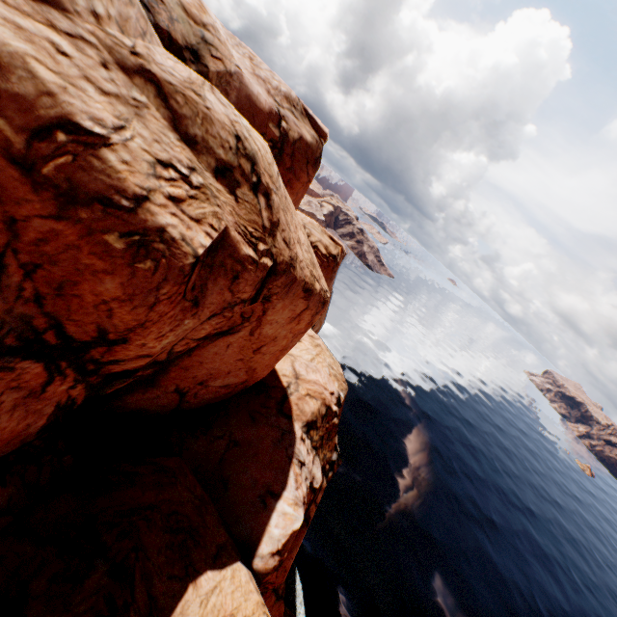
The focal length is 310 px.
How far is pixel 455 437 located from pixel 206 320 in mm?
72229

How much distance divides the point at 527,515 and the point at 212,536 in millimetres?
76060

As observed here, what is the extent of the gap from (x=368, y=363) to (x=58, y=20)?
65.0 metres

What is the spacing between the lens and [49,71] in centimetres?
565

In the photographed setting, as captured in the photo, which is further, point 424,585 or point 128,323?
point 424,585

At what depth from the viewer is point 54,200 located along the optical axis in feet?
18.2

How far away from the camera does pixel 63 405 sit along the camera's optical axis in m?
7.88

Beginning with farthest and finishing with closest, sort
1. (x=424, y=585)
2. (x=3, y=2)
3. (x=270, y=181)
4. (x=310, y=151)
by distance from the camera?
(x=424, y=585)
(x=310, y=151)
(x=270, y=181)
(x=3, y=2)

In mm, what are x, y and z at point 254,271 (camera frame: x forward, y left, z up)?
(10086, 1749, 1213)

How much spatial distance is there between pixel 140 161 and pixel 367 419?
5096 cm

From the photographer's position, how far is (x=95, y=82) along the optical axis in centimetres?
653

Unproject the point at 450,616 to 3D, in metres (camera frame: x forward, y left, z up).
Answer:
(33.72, -15.54, -33.67)

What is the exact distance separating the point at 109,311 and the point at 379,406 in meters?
55.4

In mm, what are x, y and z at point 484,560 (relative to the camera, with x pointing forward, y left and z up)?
(43750, -24951, -35752)

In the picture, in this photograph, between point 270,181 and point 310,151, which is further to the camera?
point 310,151

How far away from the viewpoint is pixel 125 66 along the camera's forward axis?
7430 millimetres

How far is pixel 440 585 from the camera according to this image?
3584 centimetres

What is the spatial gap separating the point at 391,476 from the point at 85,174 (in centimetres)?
4961

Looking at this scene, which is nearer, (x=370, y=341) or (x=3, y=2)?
(x=3, y=2)

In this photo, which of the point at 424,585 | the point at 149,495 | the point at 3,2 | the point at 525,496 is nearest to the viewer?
the point at 3,2

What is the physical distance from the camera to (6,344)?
6008 mm

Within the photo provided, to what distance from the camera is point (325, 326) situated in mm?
66188

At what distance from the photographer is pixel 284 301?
13930 millimetres
